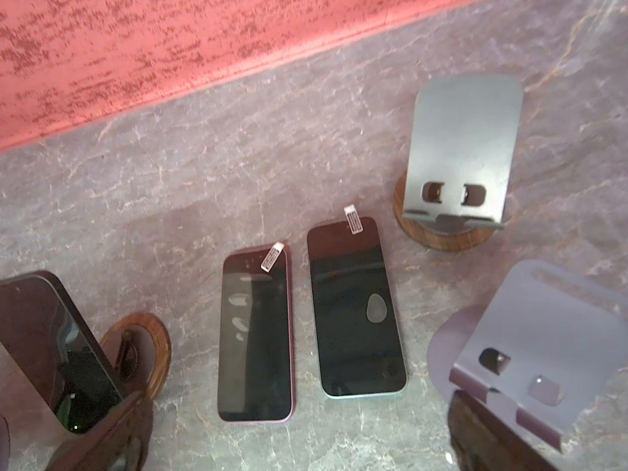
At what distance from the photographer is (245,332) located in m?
0.285

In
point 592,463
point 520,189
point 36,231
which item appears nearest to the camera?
point 592,463

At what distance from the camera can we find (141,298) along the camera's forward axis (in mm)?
334

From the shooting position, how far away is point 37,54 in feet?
1.320

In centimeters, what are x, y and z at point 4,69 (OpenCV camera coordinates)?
(-45.2, -22.6, 41.5)

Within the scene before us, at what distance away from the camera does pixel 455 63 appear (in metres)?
0.359

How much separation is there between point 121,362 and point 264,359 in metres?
0.147

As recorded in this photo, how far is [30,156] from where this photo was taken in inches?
19.18

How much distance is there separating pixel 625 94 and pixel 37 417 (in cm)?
65.7

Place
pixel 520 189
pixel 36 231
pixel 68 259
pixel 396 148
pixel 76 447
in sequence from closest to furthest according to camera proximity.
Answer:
pixel 76 447 → pixel 520 189 → pixel 396 148 → pixel 68 259 → pixel 36 231

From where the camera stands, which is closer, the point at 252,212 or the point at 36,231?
the point at 252,212

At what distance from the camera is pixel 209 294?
1.045 feet

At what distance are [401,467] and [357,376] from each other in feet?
0.211

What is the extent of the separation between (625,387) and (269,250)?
11.22 inches

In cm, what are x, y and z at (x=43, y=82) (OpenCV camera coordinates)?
(-41.5, -21.9, 43.9)

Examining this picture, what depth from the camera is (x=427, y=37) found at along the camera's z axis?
383 millimetres

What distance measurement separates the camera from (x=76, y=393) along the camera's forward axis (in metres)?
0.241

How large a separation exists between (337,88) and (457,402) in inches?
14.38

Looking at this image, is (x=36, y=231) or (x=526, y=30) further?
(x=36, y=231)

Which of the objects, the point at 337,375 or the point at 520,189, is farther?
the point at 520,189

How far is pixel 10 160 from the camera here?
49.6 centimetres

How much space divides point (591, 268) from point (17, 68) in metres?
0.714

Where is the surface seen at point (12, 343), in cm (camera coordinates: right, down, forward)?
(-23.6, 7.9, 22.2)
